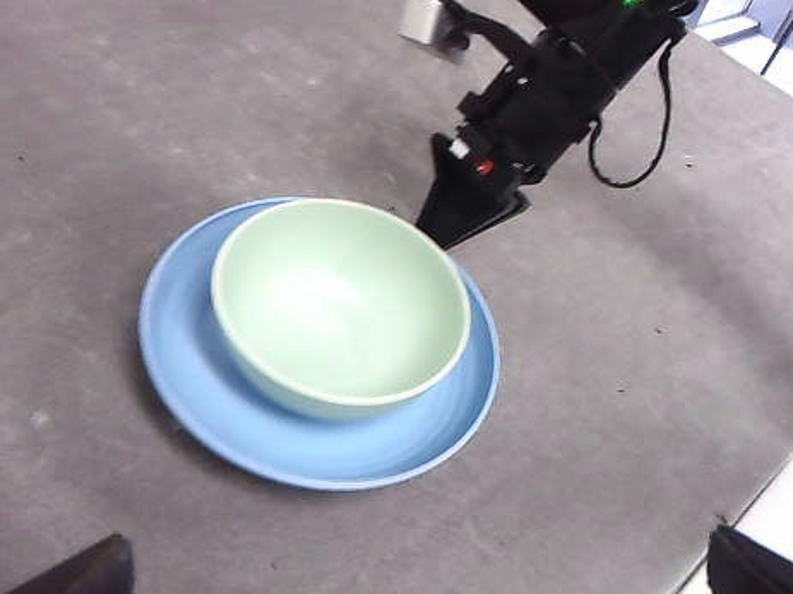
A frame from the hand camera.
1. fingertips to the green bowl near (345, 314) under 7 inches?
No
2. How far to go forward till I'm level with the blue plate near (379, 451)?
11.3 inches
3. teleop check: sideways distance from claw to the blue plate?
1.0 inches to the left
